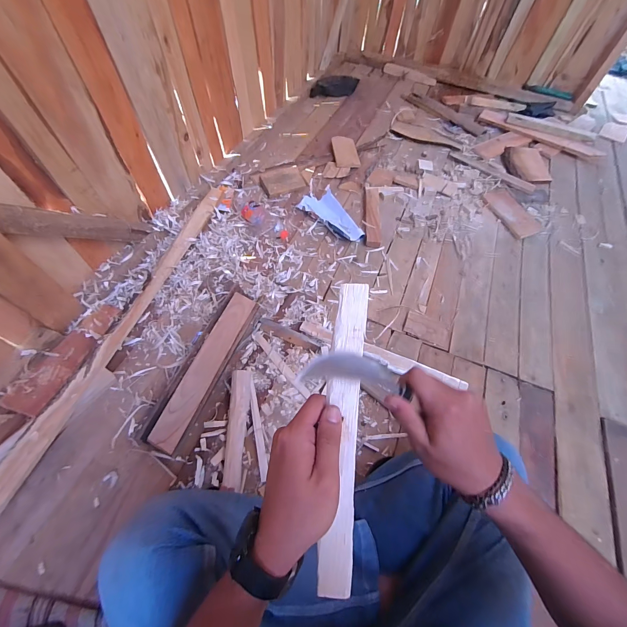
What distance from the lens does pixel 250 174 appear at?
1.149m

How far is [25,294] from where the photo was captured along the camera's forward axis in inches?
24.73

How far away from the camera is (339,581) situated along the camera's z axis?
24.5 cm

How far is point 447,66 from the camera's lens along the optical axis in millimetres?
1683

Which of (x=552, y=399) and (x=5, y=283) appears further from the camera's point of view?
(x=552, y=399)

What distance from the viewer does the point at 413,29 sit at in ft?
5.448

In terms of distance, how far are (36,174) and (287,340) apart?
63.9 centimetres

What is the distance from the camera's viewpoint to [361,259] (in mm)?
990

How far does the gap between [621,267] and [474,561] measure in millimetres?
1170

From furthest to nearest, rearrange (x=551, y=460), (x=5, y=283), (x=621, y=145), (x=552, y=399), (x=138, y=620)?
(x=621, y=145)
(x=552, y=399)
(x=551, y=460)
(x=5, y=283)
(x=138, y=620)

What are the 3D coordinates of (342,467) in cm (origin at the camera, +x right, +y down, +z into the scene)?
(2.5, 13.2, 26.2)

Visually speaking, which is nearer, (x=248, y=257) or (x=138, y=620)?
(x=138, y=620)

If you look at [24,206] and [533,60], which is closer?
[24,206]

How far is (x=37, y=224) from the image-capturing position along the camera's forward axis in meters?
0.613

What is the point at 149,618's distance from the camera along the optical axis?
32.0 centimetres

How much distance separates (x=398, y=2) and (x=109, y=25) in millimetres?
1644

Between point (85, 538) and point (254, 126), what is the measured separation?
1.386 metres

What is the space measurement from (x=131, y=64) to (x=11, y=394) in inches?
30.73

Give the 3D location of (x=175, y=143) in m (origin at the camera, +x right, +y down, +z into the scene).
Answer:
(-0.417, -0.514, 0.927)

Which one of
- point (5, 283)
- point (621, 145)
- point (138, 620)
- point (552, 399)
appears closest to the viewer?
point (138, 620)

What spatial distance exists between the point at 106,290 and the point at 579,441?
4.065ft

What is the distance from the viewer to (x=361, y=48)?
69.88 inches

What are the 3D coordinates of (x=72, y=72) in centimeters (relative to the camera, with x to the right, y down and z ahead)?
(-48.4, -48.3, 61.3)
